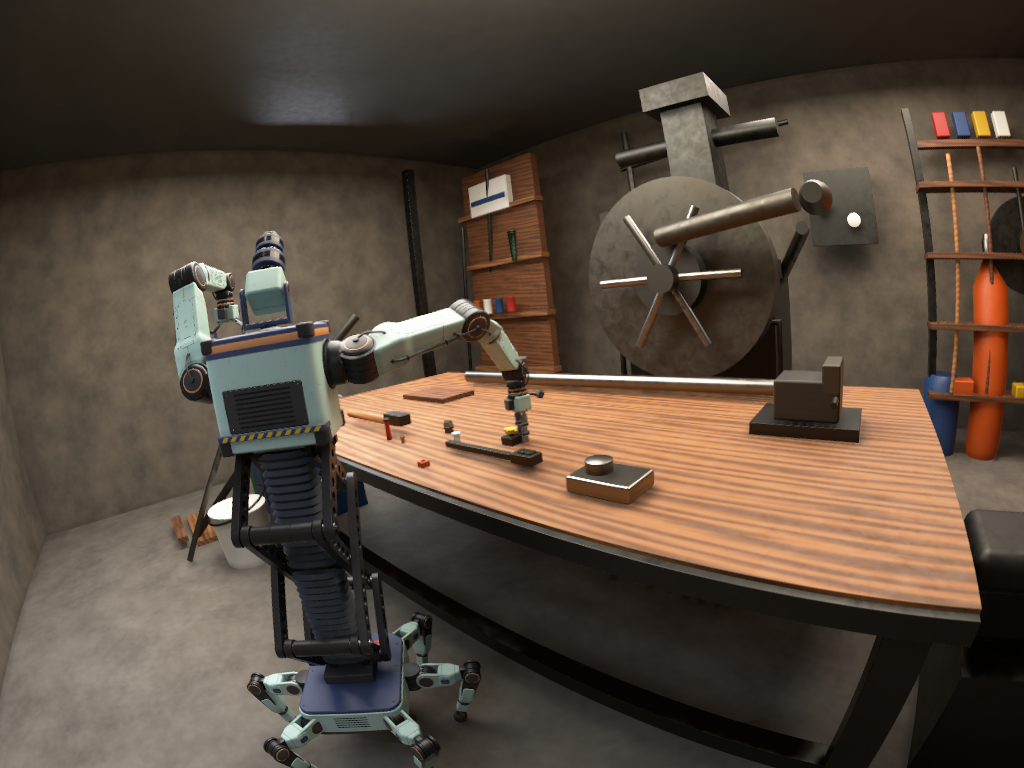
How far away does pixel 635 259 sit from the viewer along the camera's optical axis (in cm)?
231.8

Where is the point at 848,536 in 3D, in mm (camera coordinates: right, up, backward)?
(629, -285, -680)

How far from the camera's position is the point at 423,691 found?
1.414 m

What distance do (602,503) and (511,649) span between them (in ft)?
2.251

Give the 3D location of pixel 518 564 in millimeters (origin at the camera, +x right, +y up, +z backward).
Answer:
(33, -926, -2270)

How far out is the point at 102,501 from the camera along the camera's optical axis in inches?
117.02

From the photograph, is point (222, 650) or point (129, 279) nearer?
point (222, 650)

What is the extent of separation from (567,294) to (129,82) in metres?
4.978

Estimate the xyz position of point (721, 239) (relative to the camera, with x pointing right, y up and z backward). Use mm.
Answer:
(989, 682, -1976)

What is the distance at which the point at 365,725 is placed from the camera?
1.018m

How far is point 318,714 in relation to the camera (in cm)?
99.4

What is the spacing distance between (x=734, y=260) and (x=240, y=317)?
13.832 feet

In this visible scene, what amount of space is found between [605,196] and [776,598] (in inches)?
195.21

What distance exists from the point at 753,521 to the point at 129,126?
4.662 m

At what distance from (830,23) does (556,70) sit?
232.4 centimetres

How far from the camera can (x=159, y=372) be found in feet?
11.210

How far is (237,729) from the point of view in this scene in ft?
3.730

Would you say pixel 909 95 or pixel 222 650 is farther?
pixel 909 95

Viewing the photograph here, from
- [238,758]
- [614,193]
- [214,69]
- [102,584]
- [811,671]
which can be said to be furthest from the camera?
[614,193]

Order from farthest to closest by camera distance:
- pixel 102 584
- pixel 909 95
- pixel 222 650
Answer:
pixel 909 95 > pixel 102 584 > pixel 222 650

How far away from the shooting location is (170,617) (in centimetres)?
176.0

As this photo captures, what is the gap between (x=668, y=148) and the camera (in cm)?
247.5

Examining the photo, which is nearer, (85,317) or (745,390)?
(745,390)
